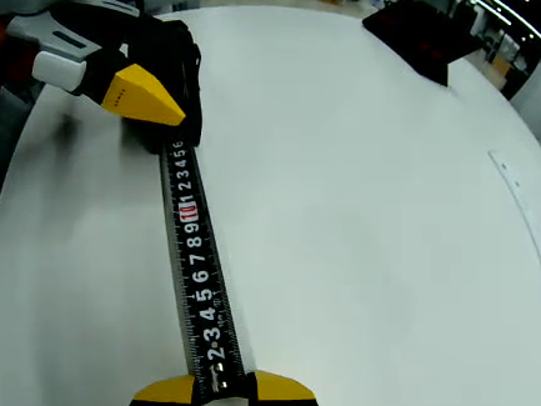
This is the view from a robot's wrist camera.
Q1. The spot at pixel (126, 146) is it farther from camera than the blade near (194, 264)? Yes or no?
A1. yes

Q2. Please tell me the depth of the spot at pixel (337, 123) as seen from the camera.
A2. about 22 centimeters

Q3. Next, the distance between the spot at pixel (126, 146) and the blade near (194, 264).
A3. about 12 centimeters

